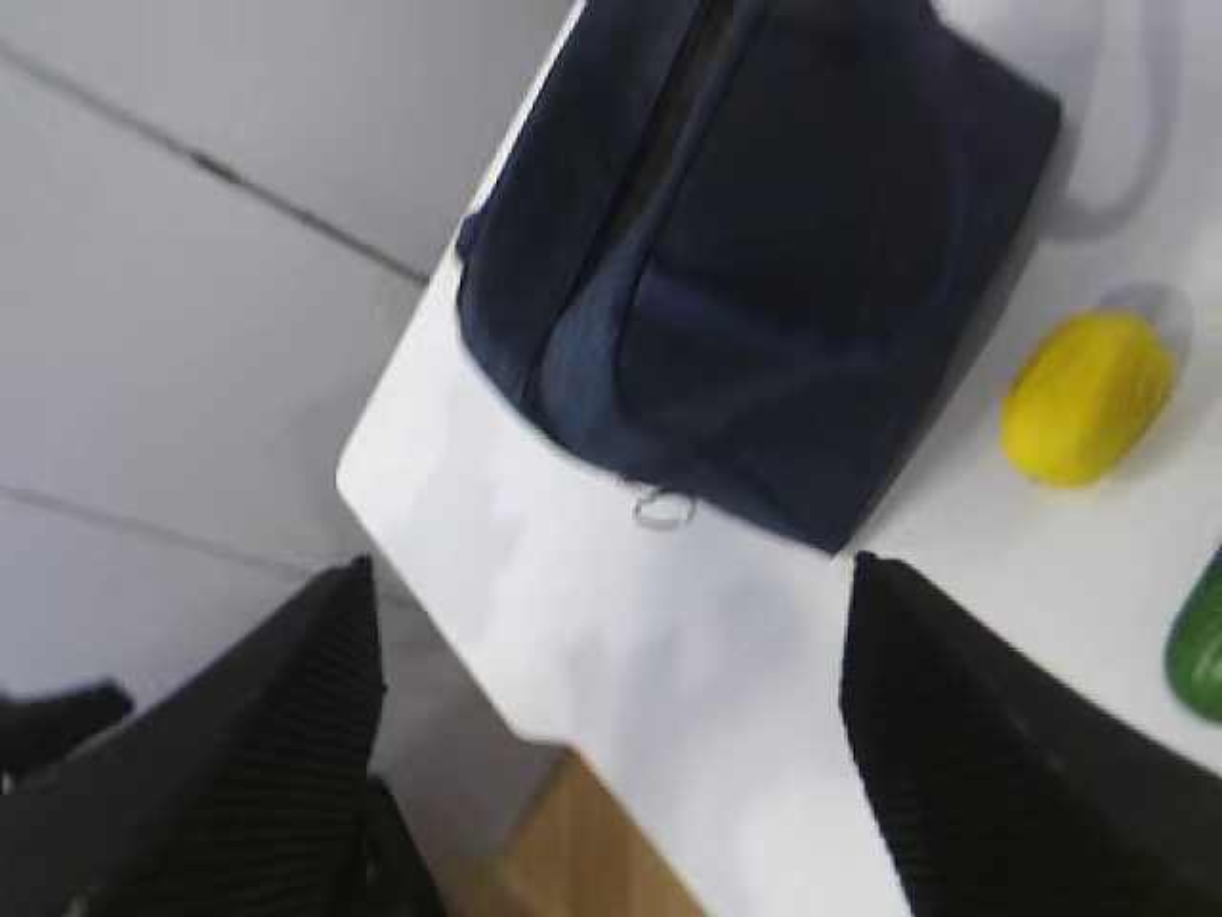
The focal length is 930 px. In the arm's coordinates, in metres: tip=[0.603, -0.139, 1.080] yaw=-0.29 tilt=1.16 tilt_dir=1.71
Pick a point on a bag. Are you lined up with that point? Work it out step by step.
Bag: at (764, 268)
Spot straight below the gripper: (1211, 833)
Offset right in the picture ≈ -0.054 m
Offset up in the picture ≈ 0.184 m
Picture right, in the arm's axes = (cos(yaw), sin(yaw)) = (cos(-0.29), sin(-0.29)) = (0.958, -0.286)
Picture up, in the arm's axes = (-sin(yaw), cos(yaw)) = (0.286, 0.958)
Move = offset right × picture right + offset up × picture up = -0.054 × (0.958, -0.286) + 0.184 × (0.286, 0.958) = (0.001, 0.192) m
Goal = tip + move = (0.603, -0.139) + (0.001, 0.192) = (0.604, 0.053) m
Distance to move = √(0.001² + 0.192²) = 0.192 m
Lined up (within 0.02 m)? 0.192 ≥ 0.02, so no
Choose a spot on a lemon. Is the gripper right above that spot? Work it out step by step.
Lemon: at (1085, 396)
Spot straight below the gripper: (1211, 833)
Offset right in the picture ≈ 0.016 m (measured in the arm's xy plane; from this camera angle, the point appears left of the landing spot)
Offset up in the picture ≈ 0.134 m
Picture right, in the arm's axes = (cos(yaw), sin(yaw)) = (cos(-0.29), sin(-0.29)) = (0.958, -0.286)
Picture up, in the arm's axes = (-sin(yaw), cos(yaw)) = (0.286, 0.958)
Move = offset right × picture right + offset up × picture up = 0.016 × (0.958, -0.286) + 0.134 × (0.286, 0.958) = (0.054, 0.124) m
Goal = tip + move = (0.603, -0.139) + (0.054, 0.124) = (0.657, -0.015) m
Distance to move = √(0.054² + 0.124²) = 0.135 m
Lined up (within 0.02 m)? 0.135 ≥ 0.02, so no
